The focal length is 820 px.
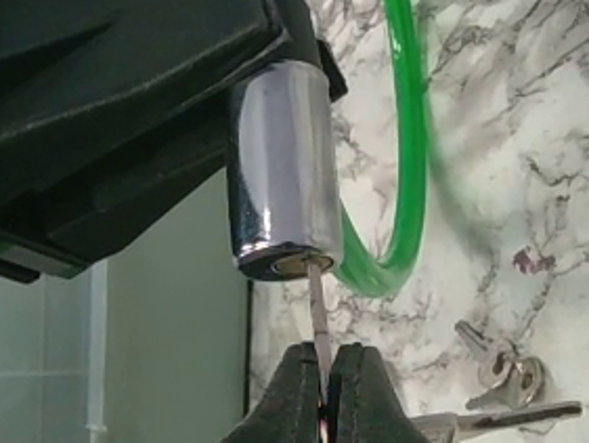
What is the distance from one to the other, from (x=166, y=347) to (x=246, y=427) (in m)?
0.48

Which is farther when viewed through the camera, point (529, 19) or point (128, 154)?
point (529, 19)

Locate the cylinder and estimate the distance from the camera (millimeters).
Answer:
(281, 181), 157 millimeters

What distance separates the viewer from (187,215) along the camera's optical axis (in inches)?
23.02

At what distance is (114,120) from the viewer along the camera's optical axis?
6.76 inches

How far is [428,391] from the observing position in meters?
0.36

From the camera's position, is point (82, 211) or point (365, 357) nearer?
point (365, 357)

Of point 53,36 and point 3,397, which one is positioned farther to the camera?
point 3,397

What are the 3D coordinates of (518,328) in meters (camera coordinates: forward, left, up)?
(0.299, -0.083, -0.040)

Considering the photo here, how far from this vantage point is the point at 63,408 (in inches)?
21.99

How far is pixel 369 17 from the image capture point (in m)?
0.44

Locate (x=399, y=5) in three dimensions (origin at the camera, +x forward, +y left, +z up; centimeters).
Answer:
(35.4, -4.5, 9.2)

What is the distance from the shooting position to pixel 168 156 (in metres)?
0.19

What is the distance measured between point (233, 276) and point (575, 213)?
1.195 ft

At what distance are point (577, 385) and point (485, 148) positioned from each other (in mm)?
106

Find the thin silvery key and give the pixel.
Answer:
(321, 320)

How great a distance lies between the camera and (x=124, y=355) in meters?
0.56

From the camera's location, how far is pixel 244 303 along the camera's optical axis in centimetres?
61.0
